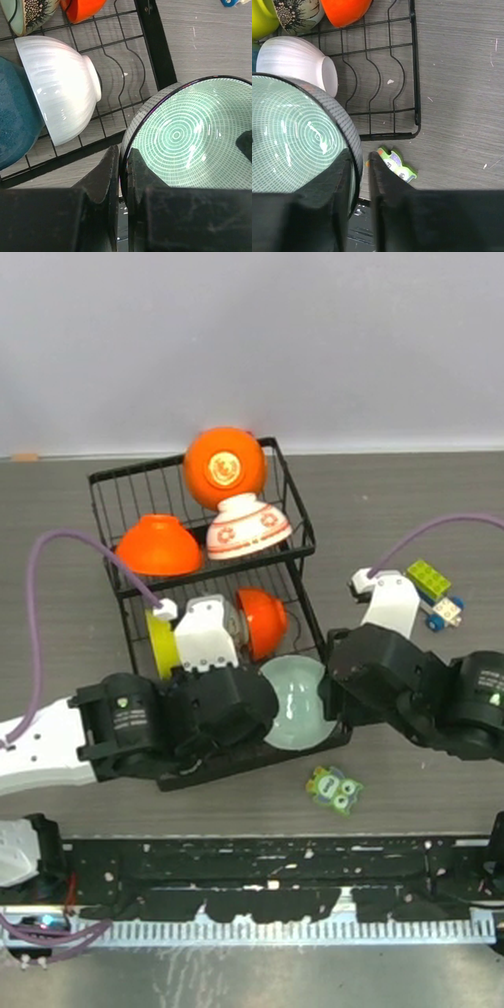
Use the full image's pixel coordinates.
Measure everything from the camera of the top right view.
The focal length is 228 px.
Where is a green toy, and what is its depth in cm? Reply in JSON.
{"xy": [396, 164], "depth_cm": 33.4}
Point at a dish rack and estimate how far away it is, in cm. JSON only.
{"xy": [414, 63], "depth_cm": 32.2}
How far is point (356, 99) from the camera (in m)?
0.359
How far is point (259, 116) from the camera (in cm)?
16.5
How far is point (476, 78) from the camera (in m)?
0.318
